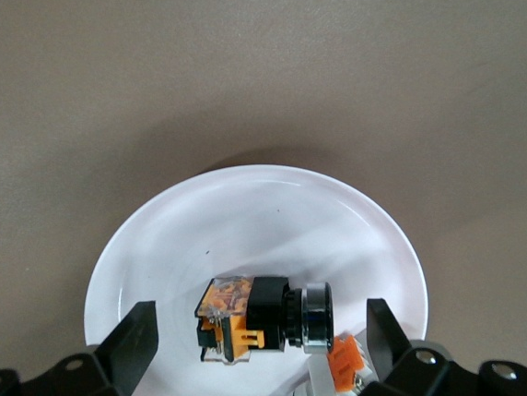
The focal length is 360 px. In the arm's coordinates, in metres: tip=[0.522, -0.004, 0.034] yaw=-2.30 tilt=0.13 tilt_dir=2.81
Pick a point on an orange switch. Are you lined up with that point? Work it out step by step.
Orange switch: at (264, 318)
Going straight down, the gripper lands at: (261, 264)
Gap right in the picture ≈ 0.001 m
Gap up in the picture ≈ -0.012 m
Picture right, in the arm's axes = (cos(yaw), sin(yaw)) = (cos(-2.30), sin(-2.30)) = (-0.666, -0.746)
Picture up, in the arm's axes = (-sin(yaw), cos(yaw)) = (0.746, -0.666)
Move = gap right · picture right + gap up · picture up = 0.001 · (-0.666, -0.746) + (-0.012) · (0.746, -0.666) = (-0.010, 0.007) m
Goal = tip + move = (0.522, -0.004) + (-0.010, 0.007) = (0.512, 0.003) m
Length of the move = √((-0.010)² + 0.007²) = 0.012 m
Lined up (within 0.02 m)? 0.012 < 0.02, so yes
